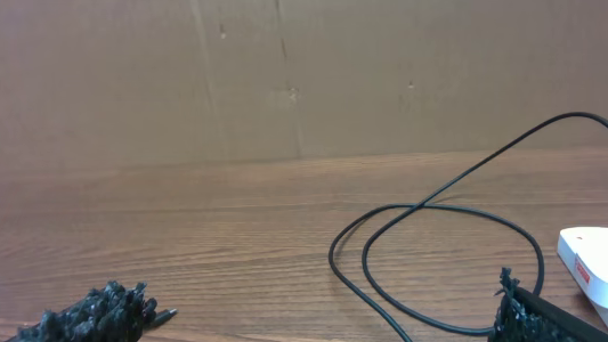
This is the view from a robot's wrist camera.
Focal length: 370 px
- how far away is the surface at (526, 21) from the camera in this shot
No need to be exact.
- 499 millimeters
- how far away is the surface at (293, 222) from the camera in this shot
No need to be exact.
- 477 millimeters
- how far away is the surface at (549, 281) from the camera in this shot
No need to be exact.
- 323 millimeters
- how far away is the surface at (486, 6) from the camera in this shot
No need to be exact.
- 503 millimeters
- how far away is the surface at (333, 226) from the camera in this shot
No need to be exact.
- 457 millimeters
